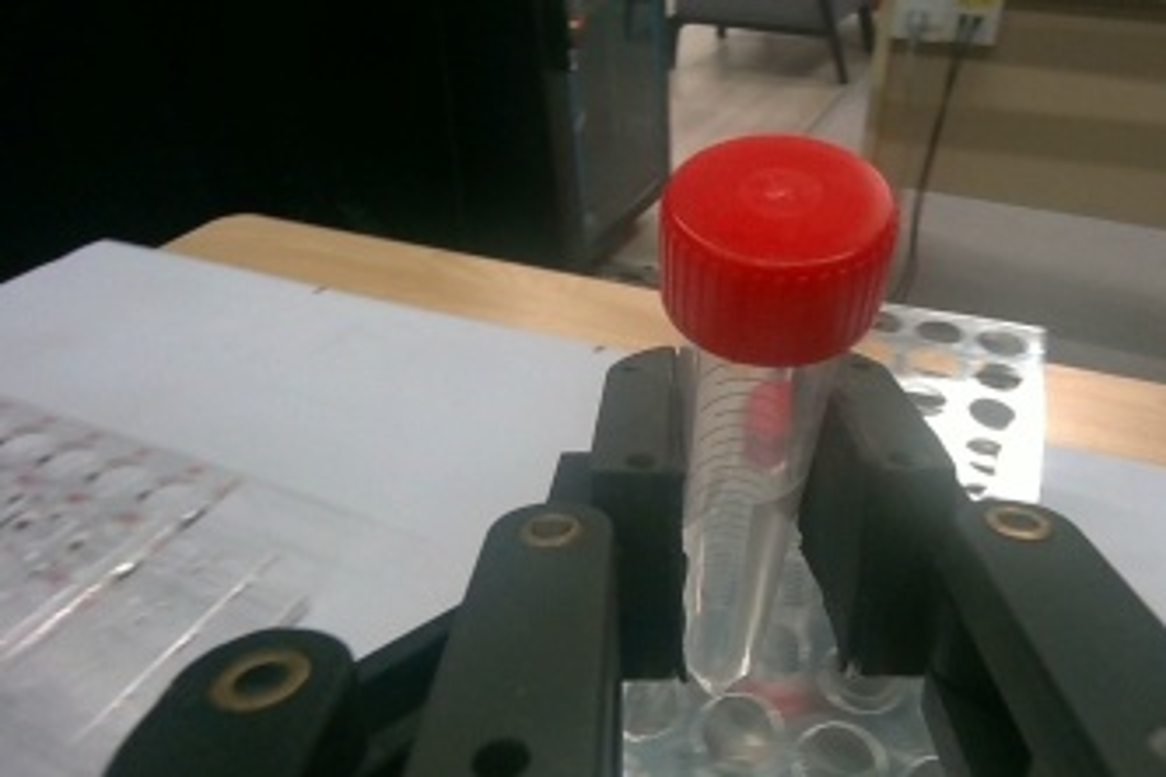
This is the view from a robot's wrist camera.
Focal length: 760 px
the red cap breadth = 0.017 m
